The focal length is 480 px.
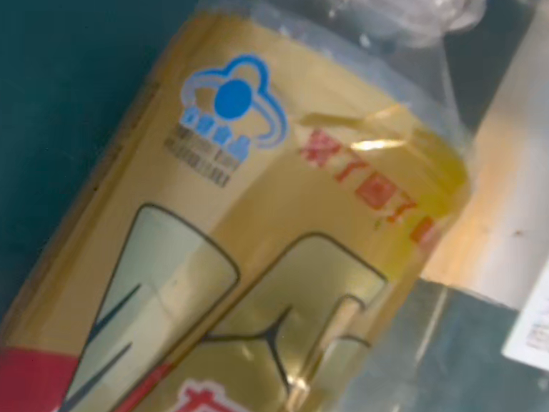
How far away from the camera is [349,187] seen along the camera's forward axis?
88 millimetres

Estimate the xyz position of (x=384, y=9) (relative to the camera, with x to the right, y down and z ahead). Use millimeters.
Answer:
(19, -35, 102)

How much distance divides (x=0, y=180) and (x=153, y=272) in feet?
0.22

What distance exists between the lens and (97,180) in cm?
8.9

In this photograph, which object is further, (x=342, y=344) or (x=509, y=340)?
(x=509, y=340)

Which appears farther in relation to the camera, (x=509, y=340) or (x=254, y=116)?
(x=509, y=340)

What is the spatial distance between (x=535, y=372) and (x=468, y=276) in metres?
0.03

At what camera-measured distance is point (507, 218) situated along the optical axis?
12.3cm

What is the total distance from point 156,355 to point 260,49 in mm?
51

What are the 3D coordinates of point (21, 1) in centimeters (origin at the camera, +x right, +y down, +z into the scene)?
(-6.3, -4.8, 10.8)

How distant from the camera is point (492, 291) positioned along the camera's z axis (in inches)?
4.82

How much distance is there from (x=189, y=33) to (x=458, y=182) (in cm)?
5.5

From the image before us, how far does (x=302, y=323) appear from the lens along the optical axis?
8.8cm

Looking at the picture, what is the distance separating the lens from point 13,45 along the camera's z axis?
0.359 ft

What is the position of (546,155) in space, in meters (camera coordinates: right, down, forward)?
(0.052, -0.010, 0.120)

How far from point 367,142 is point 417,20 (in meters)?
0.03

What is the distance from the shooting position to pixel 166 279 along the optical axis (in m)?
0.08

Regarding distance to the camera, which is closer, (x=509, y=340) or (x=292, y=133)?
(x=292, y=133)

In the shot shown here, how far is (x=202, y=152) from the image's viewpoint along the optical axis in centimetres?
8.3

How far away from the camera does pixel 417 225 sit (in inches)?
3.76
